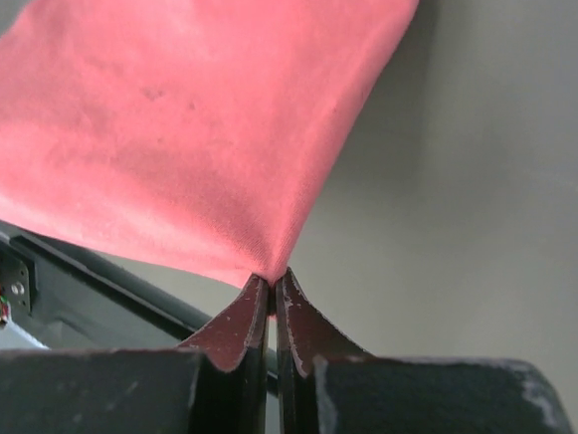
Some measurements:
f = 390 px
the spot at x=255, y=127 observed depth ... 0.178 metres
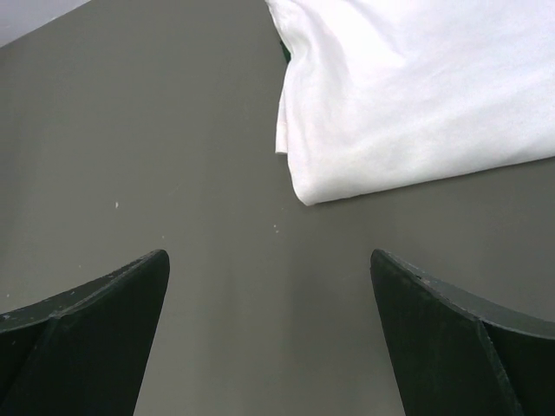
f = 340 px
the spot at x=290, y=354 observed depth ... 0.226 metres
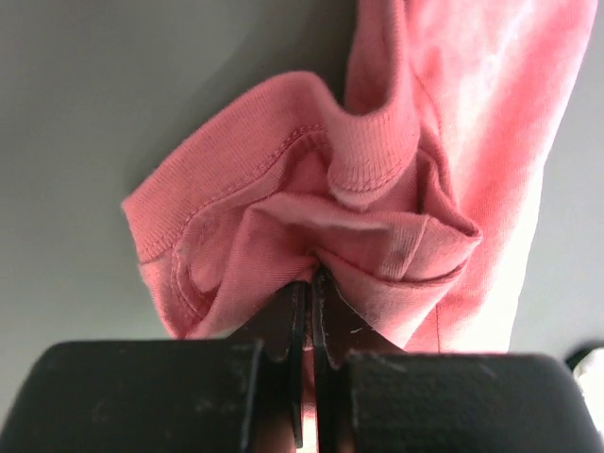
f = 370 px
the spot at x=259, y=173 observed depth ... 0.109 metres
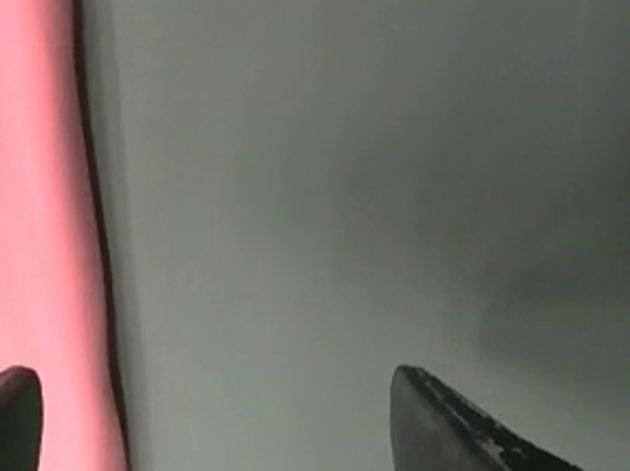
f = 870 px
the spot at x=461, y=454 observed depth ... 0.110 metres
